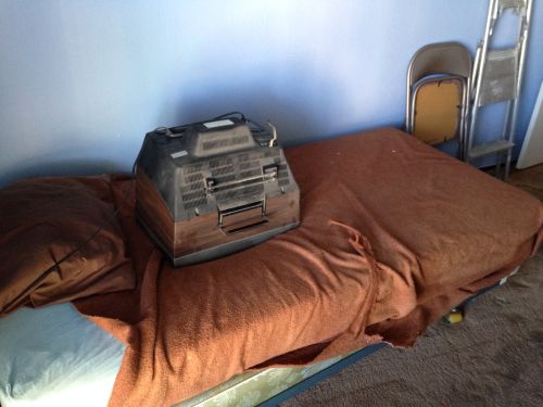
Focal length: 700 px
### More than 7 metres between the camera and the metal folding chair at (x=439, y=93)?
No.

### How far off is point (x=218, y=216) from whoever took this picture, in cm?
I'd estimate 347.8 centimetres.

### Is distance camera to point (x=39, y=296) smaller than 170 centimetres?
No.

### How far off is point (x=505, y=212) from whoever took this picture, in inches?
About 154.5 inches.

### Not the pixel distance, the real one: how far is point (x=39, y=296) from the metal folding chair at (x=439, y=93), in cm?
About 295.0 centimetres, straight-line.

